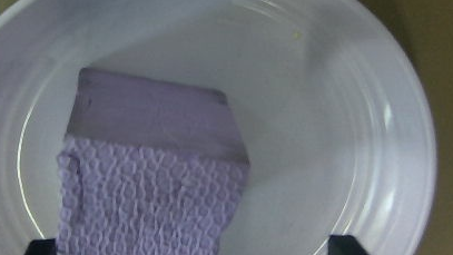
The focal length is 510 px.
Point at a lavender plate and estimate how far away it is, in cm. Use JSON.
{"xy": [346, 92], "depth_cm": 20.6}
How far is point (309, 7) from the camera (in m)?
0.19
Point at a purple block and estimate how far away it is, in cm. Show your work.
Location: (151, 202)
Endpoints: (61, 180), (234, 212)
Apparent size = sqrt((234 - 61)^2 + (212 - 180)^2) = 176 px
Real size: about 5.3 cm
Depth = focal length * real size / apparent size = 510 * 5.3 / 176 = 15.4 cm
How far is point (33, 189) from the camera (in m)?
0.22
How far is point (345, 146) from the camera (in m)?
0.22
